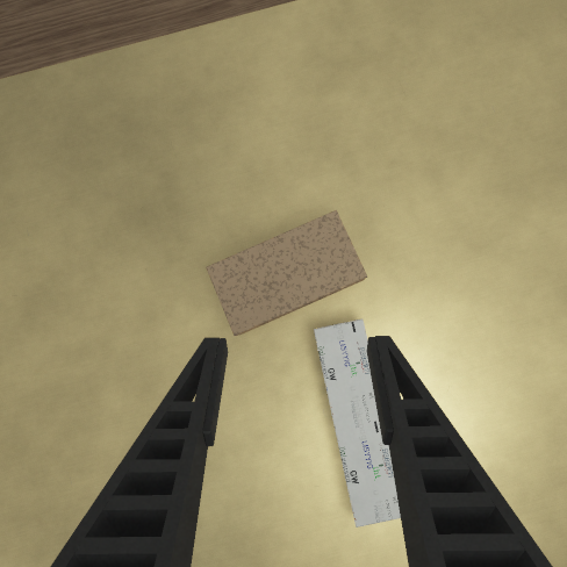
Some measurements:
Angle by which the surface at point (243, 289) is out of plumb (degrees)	90°
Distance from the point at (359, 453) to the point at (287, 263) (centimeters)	16.0 centimeters
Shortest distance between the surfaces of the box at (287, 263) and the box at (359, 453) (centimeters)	2.1 centimeters
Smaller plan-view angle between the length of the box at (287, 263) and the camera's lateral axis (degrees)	24°
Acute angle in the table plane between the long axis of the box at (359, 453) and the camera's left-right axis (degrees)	78°
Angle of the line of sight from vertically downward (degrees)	6°
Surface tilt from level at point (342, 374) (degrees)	0°
